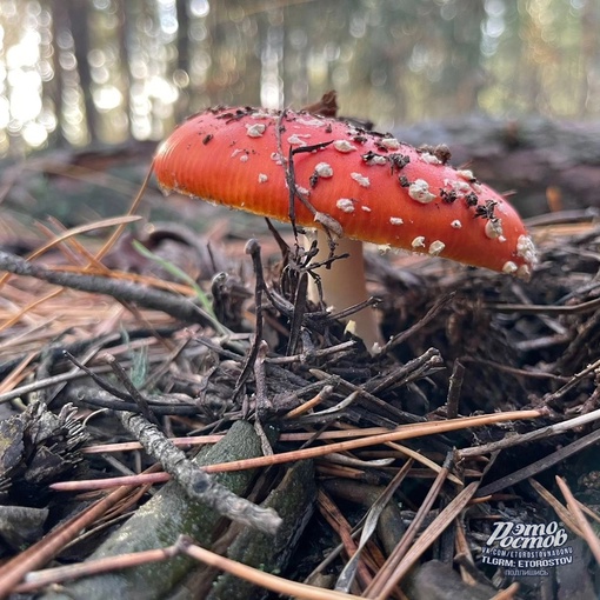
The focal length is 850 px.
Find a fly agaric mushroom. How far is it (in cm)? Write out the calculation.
Location: (345, 192)
Endpoints: (168, 139), (532, 252)
Span in pixels = sqrt((532 - 168)^2 + (252 - 139)^2) = 381 px
True span: about 9.1 cm
Distance from the camera = focal length * true span / span in pixels = 850 * 9.1 / 381 = 20.3 cm
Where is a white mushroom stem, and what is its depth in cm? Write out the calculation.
Location: (346, 287)
Endpoints: (320, 230), (373, 353)
Span in pixels = sqrt((373 - 320)^2 + (353 - 230)^2) = 134 px
True span: about 3.9 cm
Distance from the camera = focal length * true span / span in pixels = 850 * 3.9 / 134 = 24.7 cm
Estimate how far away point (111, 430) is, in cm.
20.8
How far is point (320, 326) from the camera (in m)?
0.212
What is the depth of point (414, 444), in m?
0.199
